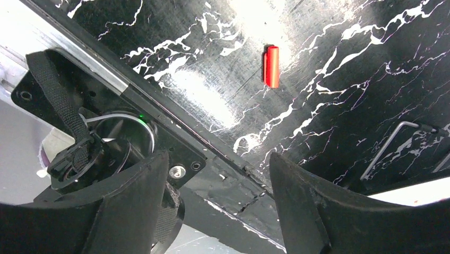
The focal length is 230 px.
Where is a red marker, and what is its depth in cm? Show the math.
Position in the image: (270, 78)
Edges: (271, 46), (271, 87)
Size in pixels = 87 − 46 = 41 px
Real size ≈ 4.2 cm
Depth = focal length × real size / size in pixels = 230 × 4.2 / 41 = 23.6 cm
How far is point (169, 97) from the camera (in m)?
0.240
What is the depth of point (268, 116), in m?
0.274
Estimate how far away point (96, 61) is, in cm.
21.2
